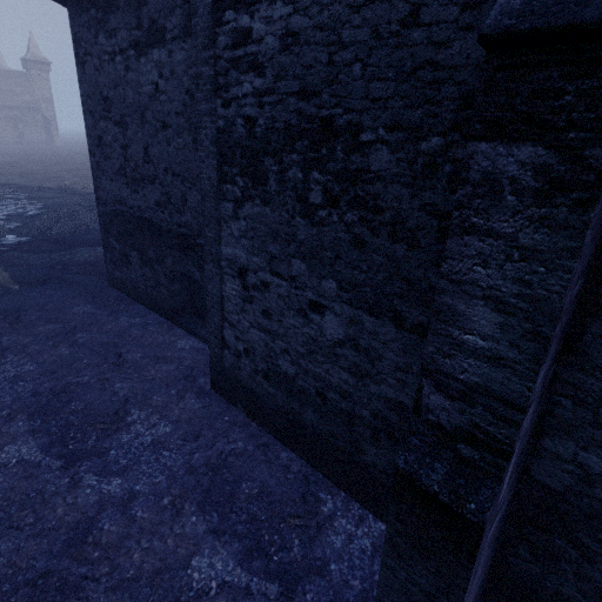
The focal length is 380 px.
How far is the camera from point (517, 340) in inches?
78.2

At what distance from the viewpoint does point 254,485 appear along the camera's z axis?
5097 mm

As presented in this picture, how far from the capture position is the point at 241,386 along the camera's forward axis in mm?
6101

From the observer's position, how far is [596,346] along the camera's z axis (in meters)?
2.61

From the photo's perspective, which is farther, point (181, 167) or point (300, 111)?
point (181, 167)

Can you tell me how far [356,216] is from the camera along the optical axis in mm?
3682

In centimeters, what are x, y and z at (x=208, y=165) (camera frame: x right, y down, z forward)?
(-128, -189, 513)

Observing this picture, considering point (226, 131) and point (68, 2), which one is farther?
point (68, 2)

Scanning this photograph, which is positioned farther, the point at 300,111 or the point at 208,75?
the point at 208,75

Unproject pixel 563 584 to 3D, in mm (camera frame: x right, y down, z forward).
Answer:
(2226, 2390, 3303)

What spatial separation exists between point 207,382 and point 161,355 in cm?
139

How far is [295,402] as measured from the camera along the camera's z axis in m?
5.23

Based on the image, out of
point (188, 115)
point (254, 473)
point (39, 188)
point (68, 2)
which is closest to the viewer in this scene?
point (254, 473)

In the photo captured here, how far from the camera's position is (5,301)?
9.74 metres

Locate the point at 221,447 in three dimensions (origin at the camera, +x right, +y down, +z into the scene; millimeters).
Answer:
(-1144, 2104, 5652)

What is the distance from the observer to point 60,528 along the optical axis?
4.52m

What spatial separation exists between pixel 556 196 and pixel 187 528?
16.0 ft

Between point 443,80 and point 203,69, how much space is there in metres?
3.26

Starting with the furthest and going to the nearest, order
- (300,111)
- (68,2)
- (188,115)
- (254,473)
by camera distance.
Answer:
(68,2)
(188,115)
(254,473)
(300,111)

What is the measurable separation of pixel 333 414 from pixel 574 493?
2.47 m

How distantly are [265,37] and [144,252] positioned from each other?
6.24 meters

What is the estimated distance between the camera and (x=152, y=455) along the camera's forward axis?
548cm

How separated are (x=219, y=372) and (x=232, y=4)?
5180mm
